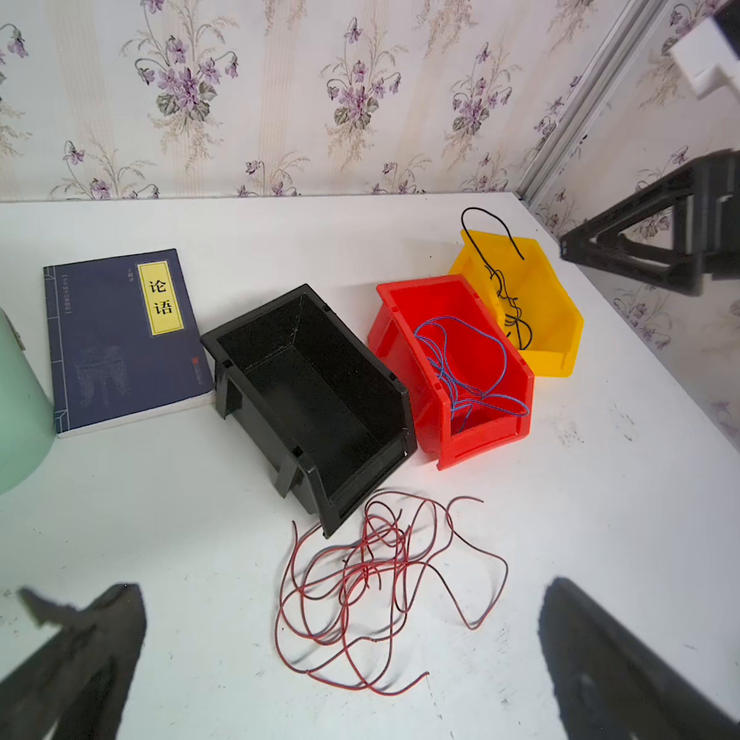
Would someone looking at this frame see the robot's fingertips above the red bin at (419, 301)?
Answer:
No.
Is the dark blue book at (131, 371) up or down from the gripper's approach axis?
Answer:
To aim directly at the dark blue book at (131, 371), the end effector must shift, in its own frame, down.
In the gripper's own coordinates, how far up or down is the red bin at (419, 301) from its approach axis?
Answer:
The TCP, moving up or down in the end effector's frame to center on the red bin at (419, 301), needs to go 6.5cm down.
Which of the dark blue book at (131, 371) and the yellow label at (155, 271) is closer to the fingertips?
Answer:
The dark blue book — that one's closer.
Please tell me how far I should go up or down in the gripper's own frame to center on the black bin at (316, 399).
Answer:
The up/down offset of the black bin at (316, 399) from the tool axis, in the tool frame, is 13.4cm down.
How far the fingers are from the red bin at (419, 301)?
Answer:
The red bin at (419, 301) is 40.4cm away.
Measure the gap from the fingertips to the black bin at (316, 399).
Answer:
The fingertips are 33.3cm from the black bin at (316, 399).
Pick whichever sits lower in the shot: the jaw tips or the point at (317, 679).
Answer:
In the shot, the point at (317, 679) appears lower than the jaw tips.
